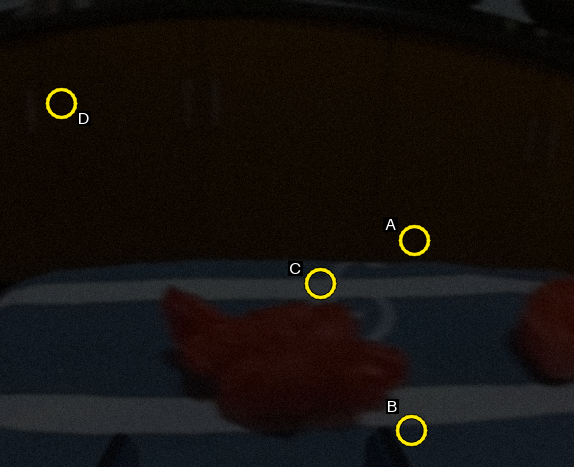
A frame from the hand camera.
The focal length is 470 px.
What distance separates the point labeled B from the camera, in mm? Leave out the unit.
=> 233
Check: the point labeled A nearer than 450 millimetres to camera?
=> no
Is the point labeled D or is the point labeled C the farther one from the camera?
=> point labeled D
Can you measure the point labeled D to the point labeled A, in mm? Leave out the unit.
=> 870
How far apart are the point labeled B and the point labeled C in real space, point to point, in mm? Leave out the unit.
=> 160
